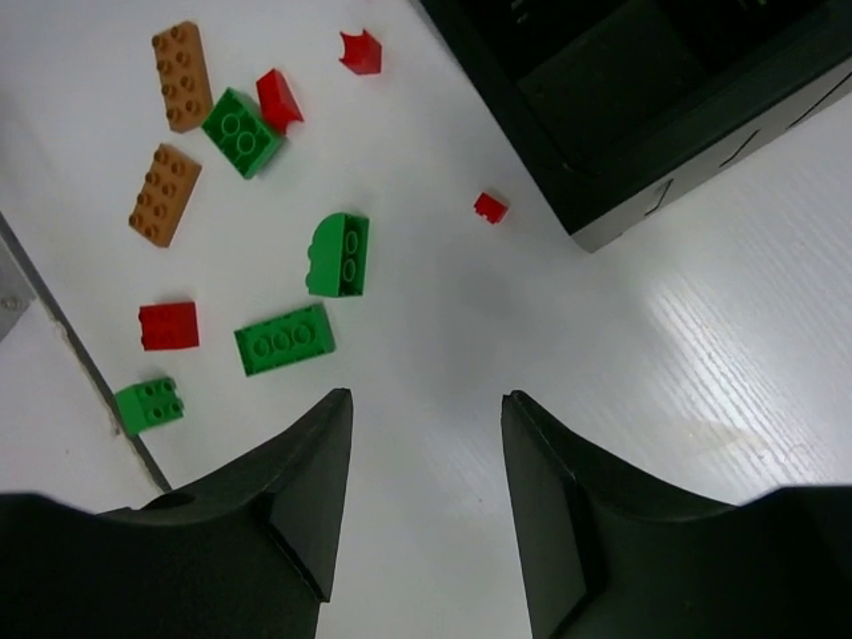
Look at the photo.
Question: If the image were spun half a turn in its own plane, would the red lego at (169, 325) lie to the right or left of the green brick at (338, 245)?
Answer: right

Question: To touch the red lego at (169, 325) and then the green brick at (338, 245), should the gripper travel to the right or left?
Answer: right

Question: Would a small leftward step of the gripper, as seen by the wrist camera, shrink its side-to-side gap to the green lego at (234, 125)?
Answer: yes

Question: If this photo were mirrored left to right, would the green lego at (234, 125) end up on the left half?
Answer: no

